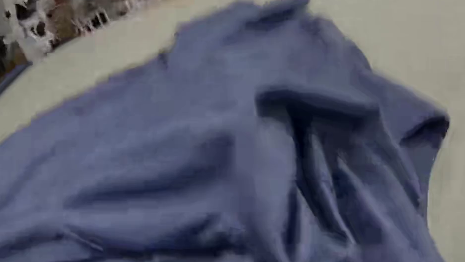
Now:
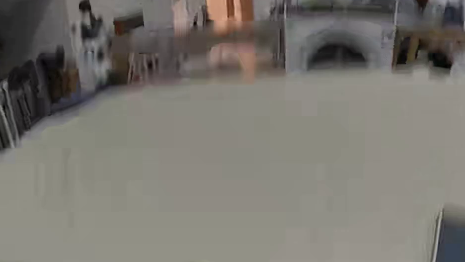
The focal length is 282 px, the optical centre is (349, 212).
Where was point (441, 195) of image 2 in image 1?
out of view
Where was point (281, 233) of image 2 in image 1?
out of view
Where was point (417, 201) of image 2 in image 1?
out of view
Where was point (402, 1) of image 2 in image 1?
out of view
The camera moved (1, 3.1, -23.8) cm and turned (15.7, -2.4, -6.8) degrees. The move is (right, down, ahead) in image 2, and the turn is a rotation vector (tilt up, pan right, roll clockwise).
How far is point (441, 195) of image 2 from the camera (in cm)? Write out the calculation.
Same point in image 1: out of view, so can't triangulate
Estimated depth ≈ 41.4 cm
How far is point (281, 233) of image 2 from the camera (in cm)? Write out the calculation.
Same point in image 1: out of view, so can't triangulate
Estimated depth ≈ 33.9 cm
